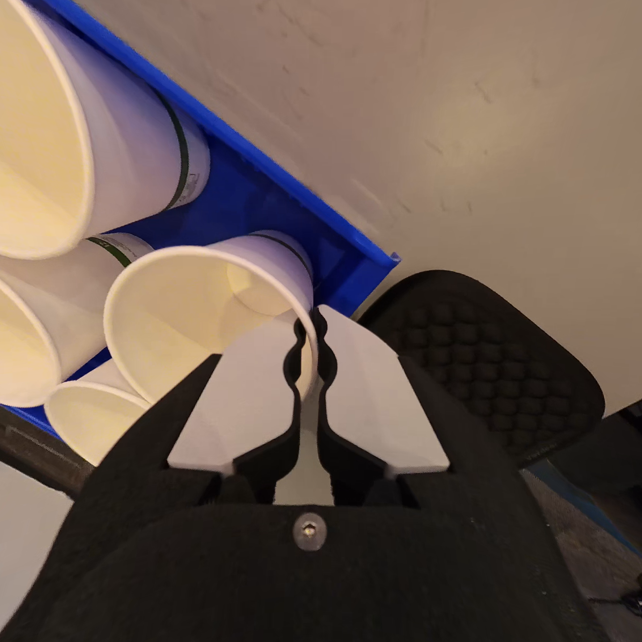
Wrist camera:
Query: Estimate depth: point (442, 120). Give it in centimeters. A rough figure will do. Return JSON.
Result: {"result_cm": 17}
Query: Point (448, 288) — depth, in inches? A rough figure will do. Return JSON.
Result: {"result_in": 7}
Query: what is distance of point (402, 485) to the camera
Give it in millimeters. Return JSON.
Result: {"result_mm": 61}
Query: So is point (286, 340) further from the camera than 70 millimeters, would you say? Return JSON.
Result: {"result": true}
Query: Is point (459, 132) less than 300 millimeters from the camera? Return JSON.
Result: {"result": true}
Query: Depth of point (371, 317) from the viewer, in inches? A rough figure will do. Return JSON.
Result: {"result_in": 8}
